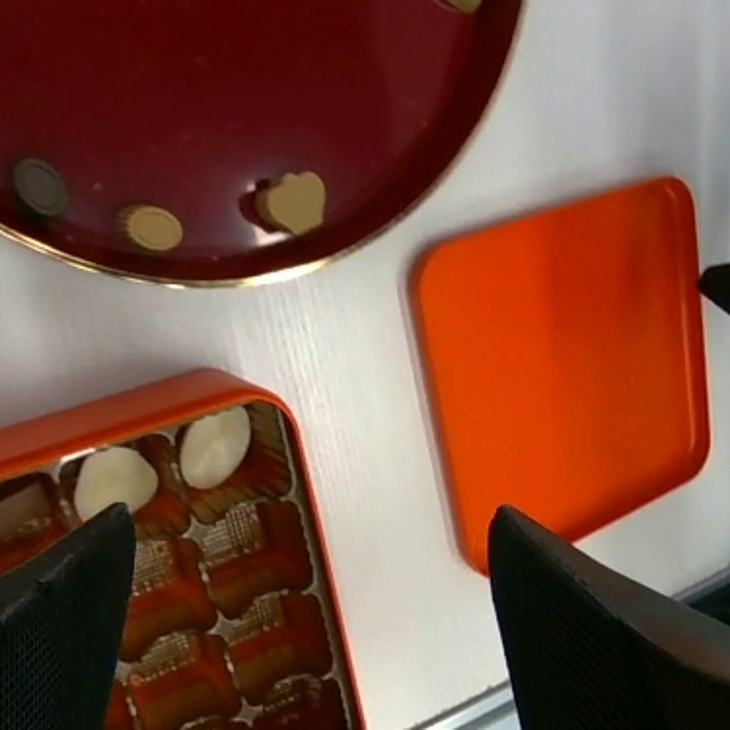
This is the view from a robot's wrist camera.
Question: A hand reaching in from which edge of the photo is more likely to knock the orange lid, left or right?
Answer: Right.

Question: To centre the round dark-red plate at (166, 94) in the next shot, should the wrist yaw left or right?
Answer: Left.

